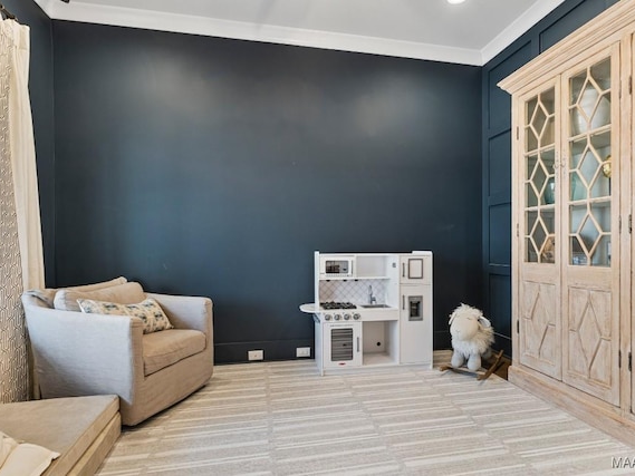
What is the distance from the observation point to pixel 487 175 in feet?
13.6

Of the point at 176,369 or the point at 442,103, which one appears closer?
the point at 176,369

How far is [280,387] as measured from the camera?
10.4 feet

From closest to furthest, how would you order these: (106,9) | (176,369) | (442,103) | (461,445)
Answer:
(461,445), (176,369), (106,9), (442,103)

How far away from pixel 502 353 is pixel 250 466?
269 centimetres

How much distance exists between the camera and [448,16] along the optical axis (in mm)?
3527

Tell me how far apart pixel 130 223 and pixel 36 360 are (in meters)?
1.42

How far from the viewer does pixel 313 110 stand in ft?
12.9

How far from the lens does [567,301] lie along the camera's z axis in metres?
2.67

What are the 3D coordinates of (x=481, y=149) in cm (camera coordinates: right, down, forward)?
(182, -98, 424)

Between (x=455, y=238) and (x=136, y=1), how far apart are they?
380 centimetres

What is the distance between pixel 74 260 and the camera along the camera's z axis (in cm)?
357

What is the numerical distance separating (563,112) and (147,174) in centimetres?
349

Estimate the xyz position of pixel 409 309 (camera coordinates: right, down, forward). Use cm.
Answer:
(85, 67, 358)

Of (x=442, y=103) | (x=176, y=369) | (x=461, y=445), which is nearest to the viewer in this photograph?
(x=461, y=445)

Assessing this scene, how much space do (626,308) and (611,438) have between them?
2.60 ft

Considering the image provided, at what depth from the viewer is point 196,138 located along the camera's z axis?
12.3 ft

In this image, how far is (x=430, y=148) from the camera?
416 centimetres

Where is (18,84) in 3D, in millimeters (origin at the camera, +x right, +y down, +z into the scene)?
(-2120, -1092, 2790)

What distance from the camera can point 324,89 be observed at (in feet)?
13.0

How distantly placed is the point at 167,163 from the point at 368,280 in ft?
7.43

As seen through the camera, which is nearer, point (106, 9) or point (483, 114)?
point (106, 9)
